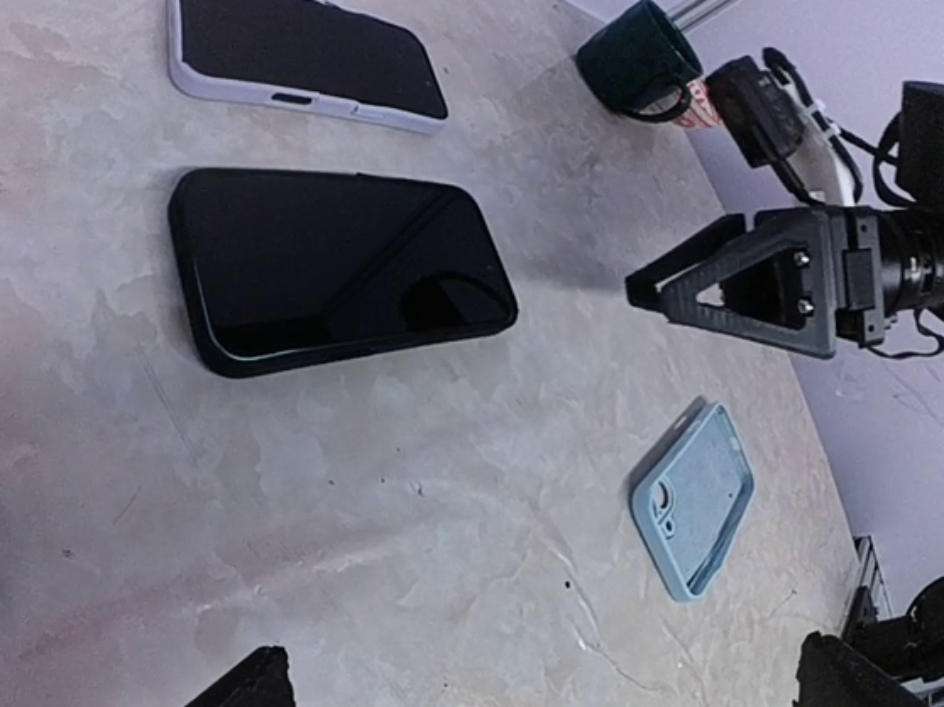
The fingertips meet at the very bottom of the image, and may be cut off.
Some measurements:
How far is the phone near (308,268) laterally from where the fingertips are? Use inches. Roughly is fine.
3 inches left or so.
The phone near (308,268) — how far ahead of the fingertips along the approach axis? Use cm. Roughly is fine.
About 13 centimeters along the axis.
